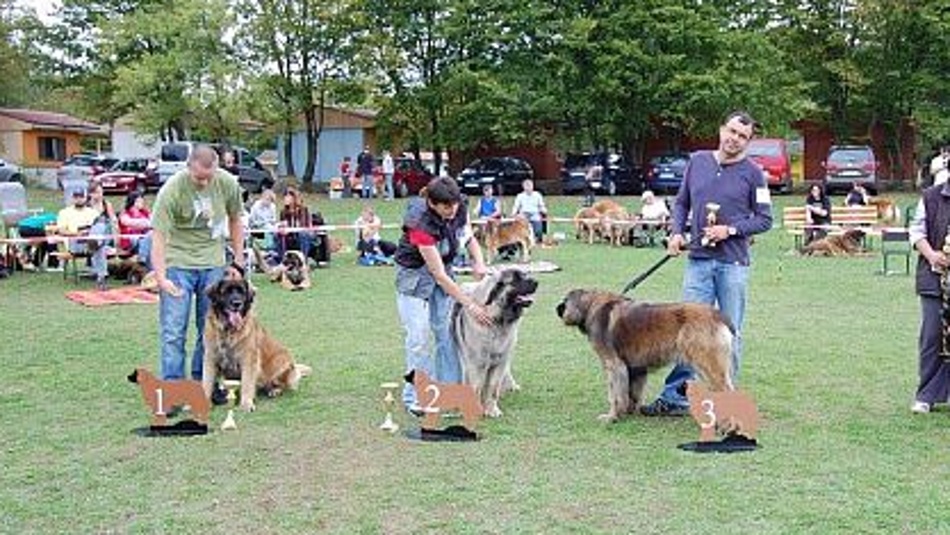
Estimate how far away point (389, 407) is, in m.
6.291
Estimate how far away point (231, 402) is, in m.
6.824
